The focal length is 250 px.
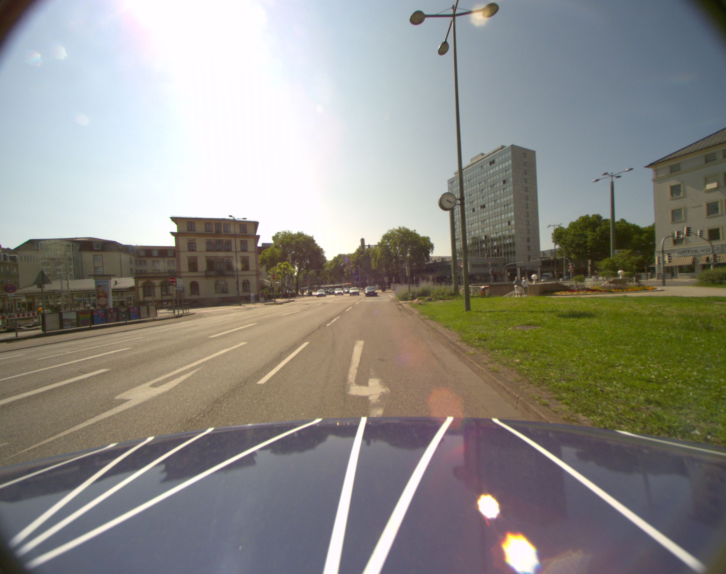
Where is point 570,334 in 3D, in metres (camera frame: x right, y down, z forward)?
(4.76, 1.02, 5.88)

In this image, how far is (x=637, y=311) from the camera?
7506 mm

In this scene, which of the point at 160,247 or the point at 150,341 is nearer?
the point at 150,341

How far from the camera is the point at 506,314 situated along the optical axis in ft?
30.7

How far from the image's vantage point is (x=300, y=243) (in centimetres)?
7526

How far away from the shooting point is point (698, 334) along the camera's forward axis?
15.7ft

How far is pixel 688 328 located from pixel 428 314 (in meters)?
7.58

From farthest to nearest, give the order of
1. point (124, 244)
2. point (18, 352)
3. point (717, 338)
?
point (124, 244), point (18, 352), point (717, 338)

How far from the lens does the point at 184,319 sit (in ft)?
64.8

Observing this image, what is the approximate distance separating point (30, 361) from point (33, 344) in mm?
5614

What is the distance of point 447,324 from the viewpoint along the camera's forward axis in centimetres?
882

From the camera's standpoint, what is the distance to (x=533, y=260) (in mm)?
69061

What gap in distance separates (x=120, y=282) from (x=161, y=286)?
1096 centimetres

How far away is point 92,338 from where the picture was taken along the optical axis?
1111 centimetres

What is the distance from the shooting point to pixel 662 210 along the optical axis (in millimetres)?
40233

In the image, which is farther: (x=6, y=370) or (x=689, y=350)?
(x=6, y=370)

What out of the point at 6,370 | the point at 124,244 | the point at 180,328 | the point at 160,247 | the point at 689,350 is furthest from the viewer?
the point at 160,247

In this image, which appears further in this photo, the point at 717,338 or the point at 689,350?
the point at 717,338

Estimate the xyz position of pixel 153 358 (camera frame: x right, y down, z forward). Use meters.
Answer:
(-5.30, 1.73, 6.41)

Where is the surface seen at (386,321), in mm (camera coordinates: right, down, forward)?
(1015, 1445, 11606)

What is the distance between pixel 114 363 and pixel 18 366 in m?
2.92

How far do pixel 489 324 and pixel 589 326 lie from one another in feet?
7.95

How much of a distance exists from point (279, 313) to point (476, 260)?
74.5 m
